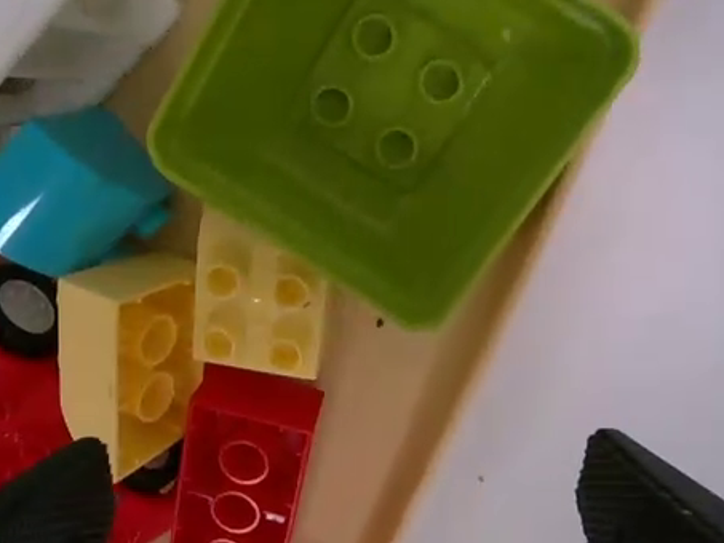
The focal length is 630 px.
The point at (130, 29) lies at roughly 14.8 centimeters from the camera.
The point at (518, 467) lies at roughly 18.4 centimeters from the camera.
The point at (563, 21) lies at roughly 10.7 centimeters from the camera.
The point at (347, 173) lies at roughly 13.5 centimeters from the camera.
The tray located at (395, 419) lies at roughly 18.1 centimeters from the camera.
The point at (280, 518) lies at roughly 16.5 centimeters from the camera.
